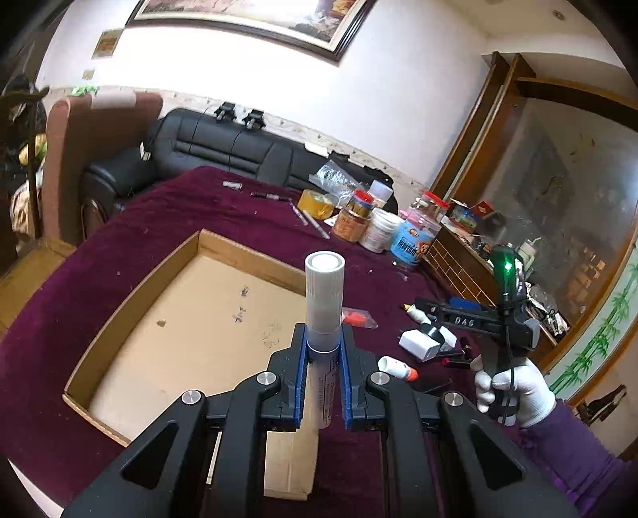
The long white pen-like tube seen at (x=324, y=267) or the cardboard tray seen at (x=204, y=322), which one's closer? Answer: The long white pen-like tube
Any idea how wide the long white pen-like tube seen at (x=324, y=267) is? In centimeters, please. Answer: 1.4 centimeters
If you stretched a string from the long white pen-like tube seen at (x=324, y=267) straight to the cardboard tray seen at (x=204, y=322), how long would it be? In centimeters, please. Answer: 22.3 centimeters
